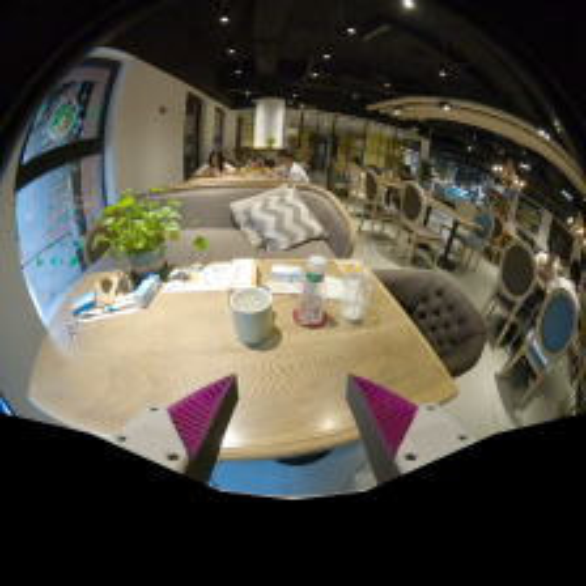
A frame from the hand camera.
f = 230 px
Let's figure out how wide the white mug at 260,315 is.
Answer:
about 0.072m
what length is the white mug at 260,315
Answer:
about 0.118m
Tell me the distance from the viewpoint to the white mug at 260,315.
Answer:
about 0.437m
What is the depth value of the patterned cushion at 283,223?
Answer:
about 1.349m
